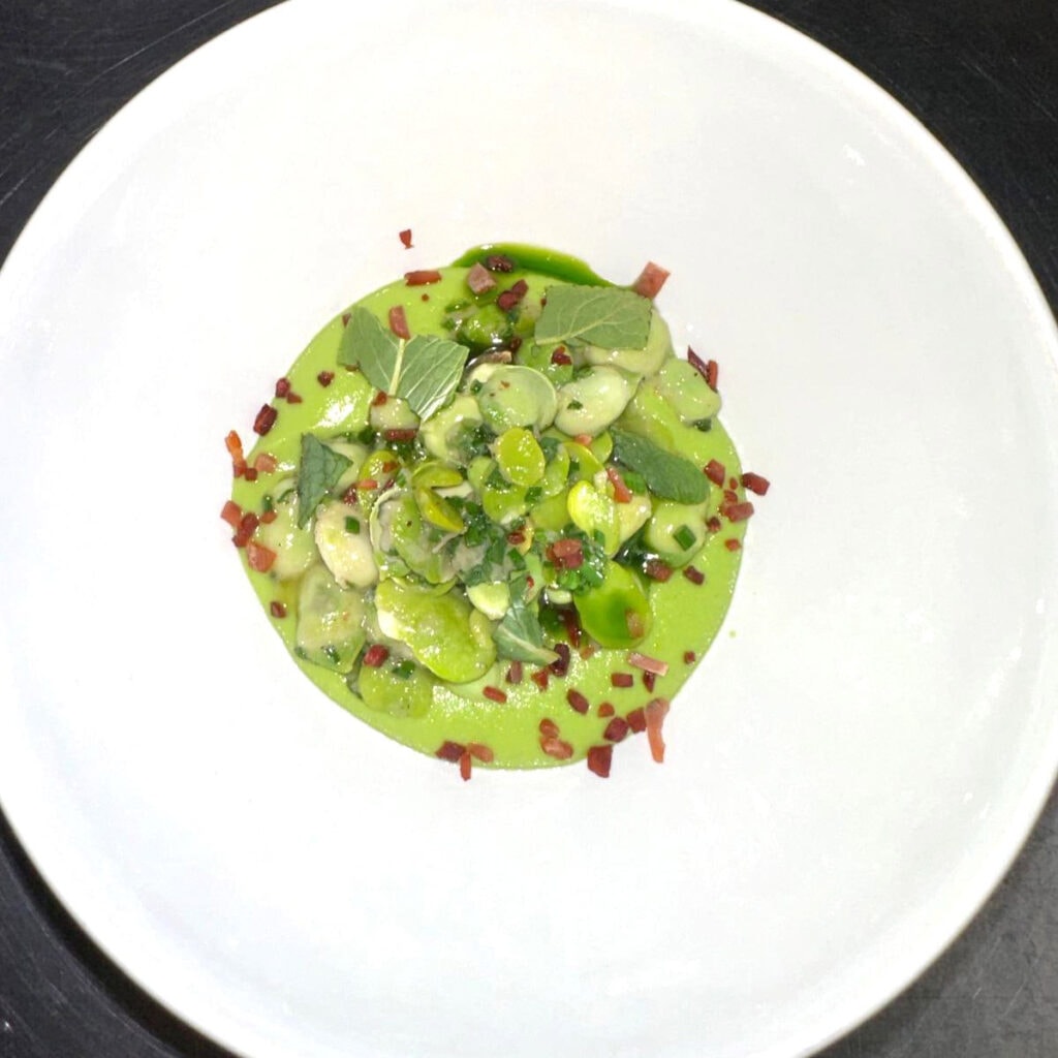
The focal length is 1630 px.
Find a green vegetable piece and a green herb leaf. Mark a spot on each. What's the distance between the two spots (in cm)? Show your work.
Green vegetable piece: at (437, 629), depth ≈ 30.4 cm
Green herb leaf: at (403, 362), depth ≈ 31.6 cm
Difference in the image plane ≈ 5.2 cm
Depth difference = 31.6 − 30.4 = 1.2 cm
Distance = √(difference in the image plane² + depth difference²) = √(5.2² + 1.2²) = 5.3 cm
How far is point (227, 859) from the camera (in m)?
0.28
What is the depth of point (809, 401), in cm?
30.8
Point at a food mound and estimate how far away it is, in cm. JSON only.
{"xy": [497, 512], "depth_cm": 30.1}
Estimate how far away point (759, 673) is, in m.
0.31
